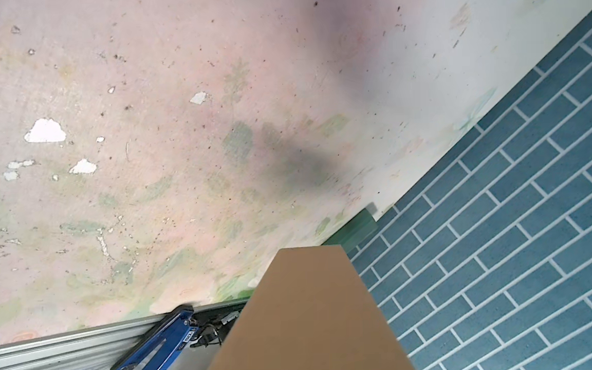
(1) Is the gap between the camera and point (132, 117) smaller than 10 cm?
Solution: No.
(2) Tell me the distance from the viewpoint to point (567, 180).
Solution: Approx. 63.2 cm.
(3) the depth at point (231, 33)?
Solution: Approx. 26.1 cm.
(4) Tell me which of point (515, 355) and point (497, 38) is more distant from the lens.
Solution: Point (515, 355).
